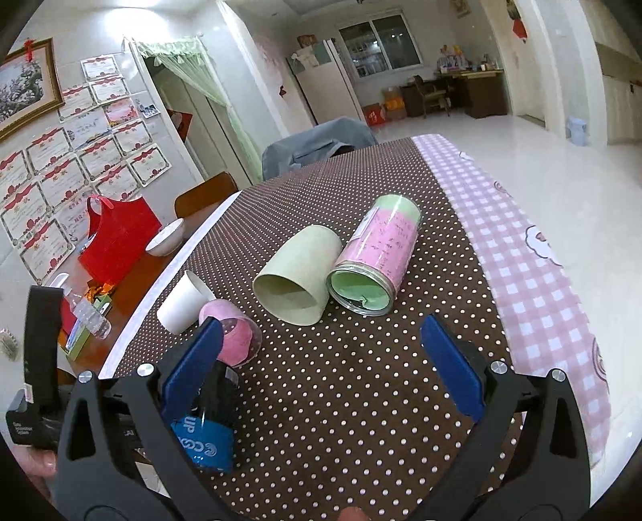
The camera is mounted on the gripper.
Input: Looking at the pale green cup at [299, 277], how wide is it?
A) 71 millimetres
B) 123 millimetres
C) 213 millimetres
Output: A)
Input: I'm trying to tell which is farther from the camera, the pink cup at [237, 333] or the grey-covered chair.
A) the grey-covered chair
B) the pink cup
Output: A)
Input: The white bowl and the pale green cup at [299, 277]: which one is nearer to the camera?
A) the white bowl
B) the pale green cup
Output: B)
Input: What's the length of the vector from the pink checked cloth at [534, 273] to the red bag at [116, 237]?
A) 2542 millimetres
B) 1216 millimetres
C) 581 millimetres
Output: B)
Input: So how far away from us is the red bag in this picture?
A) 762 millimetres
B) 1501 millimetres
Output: A)
